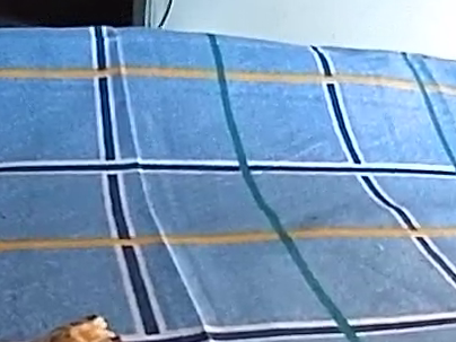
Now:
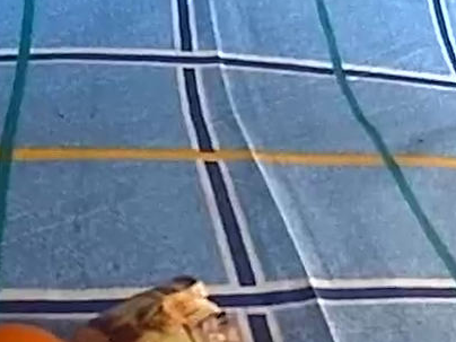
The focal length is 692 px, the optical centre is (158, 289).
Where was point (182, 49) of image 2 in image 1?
[106, 158]
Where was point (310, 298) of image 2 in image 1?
[204, 340]
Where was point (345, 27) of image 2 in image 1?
[250, 129]
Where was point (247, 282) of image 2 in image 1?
[152, 332]
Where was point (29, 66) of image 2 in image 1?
out of view
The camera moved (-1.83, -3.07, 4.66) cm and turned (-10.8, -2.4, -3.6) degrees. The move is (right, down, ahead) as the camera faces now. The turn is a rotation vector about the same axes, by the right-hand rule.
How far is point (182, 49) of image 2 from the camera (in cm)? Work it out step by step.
In image 1: (106, 158)
Lens distortion: too large to triangulate
Depth ≈ 31.8 cm
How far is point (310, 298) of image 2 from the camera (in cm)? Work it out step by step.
In image 1: (204, 340)
Lens distortion: small
Without the rotation = (204, 340) rotated by (10.8, 2.4, 3.6) degrees = (234, 213)
Parallax in y = 213 - 298 = -85 px
Pixels from centre = 213 - 289 = -76 px
Depth = (focal length * move down - pixels from centre * move ahead) / parallax = (692 * (-3.07) - (-76) * 4.66) / (-85) = (-2124.44 - (-354.16)) / (-85) = -1770.28 / (-85) = 20.8 cm
